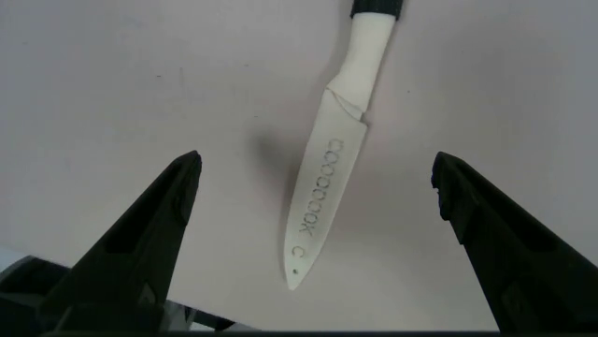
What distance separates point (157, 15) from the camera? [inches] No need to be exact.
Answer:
6in
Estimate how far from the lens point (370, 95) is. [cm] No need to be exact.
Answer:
15cm
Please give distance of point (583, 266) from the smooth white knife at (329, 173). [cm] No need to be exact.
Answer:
11cm
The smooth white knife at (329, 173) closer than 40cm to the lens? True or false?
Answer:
true
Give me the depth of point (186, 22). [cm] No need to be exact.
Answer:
15cm
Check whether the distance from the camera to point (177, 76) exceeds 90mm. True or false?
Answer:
true
